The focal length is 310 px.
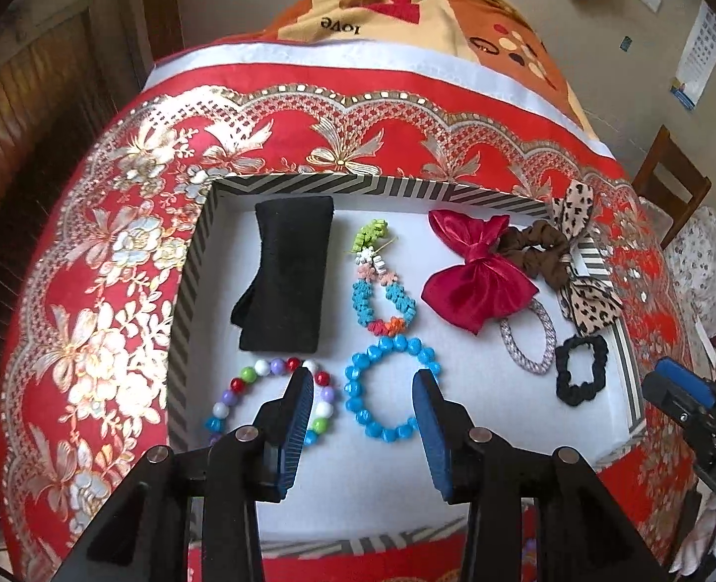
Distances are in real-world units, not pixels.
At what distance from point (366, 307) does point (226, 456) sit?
0.14 m

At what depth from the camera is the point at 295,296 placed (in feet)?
0.54

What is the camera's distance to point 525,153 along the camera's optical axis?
303mm

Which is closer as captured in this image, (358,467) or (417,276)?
(358,467)

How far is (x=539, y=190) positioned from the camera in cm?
30.0

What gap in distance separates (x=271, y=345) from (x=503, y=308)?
0.15 meters

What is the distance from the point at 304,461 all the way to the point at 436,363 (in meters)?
0.10

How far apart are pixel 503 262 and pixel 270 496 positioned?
0.648 ft

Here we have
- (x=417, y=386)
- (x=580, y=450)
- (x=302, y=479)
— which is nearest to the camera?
(x=417, y=386)

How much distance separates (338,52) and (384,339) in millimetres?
326

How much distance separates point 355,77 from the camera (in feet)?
0.91

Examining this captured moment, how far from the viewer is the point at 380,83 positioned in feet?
0.91

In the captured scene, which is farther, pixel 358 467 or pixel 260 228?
pixel 260 228

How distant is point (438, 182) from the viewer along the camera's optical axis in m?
0.22

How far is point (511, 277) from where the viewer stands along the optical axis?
0.19 metres

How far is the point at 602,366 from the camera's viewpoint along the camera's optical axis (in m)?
0.19

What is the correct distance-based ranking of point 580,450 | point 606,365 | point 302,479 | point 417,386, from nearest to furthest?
point 417,386 < point 302,479 < point 580,450 < point 606,365

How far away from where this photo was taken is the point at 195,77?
0.833 feet

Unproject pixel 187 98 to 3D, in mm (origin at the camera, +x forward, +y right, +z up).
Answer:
(251, -189, 216)

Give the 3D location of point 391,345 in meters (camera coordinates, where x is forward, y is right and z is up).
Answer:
(0.183, 0.020, -0.033)

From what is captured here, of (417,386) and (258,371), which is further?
(258,371)

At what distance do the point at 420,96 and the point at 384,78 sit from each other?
0.149 ft

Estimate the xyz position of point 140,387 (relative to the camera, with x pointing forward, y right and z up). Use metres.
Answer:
(0.153, -0.140, -0.060)
